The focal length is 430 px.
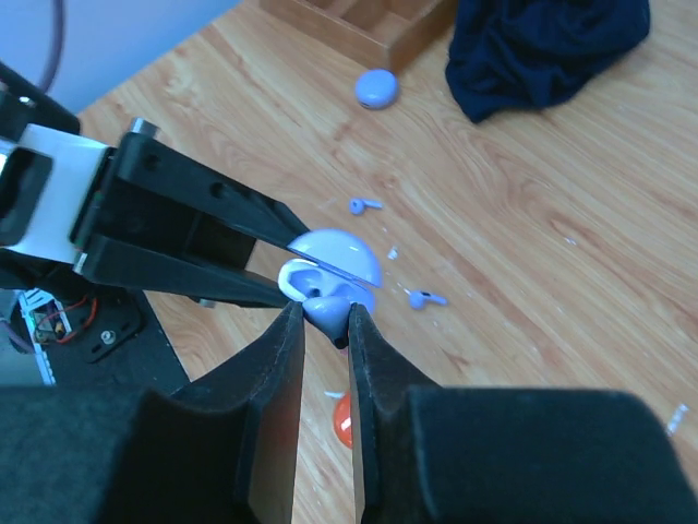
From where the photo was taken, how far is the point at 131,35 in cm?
60.7

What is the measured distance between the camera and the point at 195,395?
0.07m

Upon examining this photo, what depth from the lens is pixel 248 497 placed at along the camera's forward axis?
0.205 feet

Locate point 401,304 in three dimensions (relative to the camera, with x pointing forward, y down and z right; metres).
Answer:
(0.387, 0.041, 0.051)

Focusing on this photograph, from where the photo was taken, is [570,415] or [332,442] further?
[332,442]

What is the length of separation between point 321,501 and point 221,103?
0.47 m

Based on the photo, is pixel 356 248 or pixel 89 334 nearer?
pixel 356 248

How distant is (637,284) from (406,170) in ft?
0.77

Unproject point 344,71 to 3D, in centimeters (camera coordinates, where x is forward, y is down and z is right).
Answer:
(52.8, -23.4, -0.2)

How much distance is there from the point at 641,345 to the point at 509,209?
15.7cm

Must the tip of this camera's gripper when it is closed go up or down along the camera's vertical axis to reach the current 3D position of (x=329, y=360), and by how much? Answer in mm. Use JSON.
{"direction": "down", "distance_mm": 71}

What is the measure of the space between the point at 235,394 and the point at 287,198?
403 millimetres

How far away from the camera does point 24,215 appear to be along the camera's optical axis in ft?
0.58

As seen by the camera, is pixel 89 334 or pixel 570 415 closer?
pixel 570 415

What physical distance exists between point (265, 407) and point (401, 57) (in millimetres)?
504

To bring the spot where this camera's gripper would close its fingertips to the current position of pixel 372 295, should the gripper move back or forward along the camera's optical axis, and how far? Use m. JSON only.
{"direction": "forward", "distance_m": 0.057}

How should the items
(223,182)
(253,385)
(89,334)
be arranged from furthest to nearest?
(89,334) > (223,182) > (253,385)

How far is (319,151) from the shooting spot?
48.3 centimetres

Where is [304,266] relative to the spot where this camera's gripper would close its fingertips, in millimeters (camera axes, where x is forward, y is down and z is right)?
(56, -16, -13)

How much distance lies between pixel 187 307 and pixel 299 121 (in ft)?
0.82

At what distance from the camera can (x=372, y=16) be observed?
1.761 feet

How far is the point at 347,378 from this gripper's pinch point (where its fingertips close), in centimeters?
23.6

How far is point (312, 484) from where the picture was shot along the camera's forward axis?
0.34 m

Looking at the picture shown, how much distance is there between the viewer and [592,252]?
371 millimetres

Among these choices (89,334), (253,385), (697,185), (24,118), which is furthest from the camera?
(89,334)

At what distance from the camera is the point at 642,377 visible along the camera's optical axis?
323 millimetres

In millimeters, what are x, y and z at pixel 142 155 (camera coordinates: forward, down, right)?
(186, -46, -90)
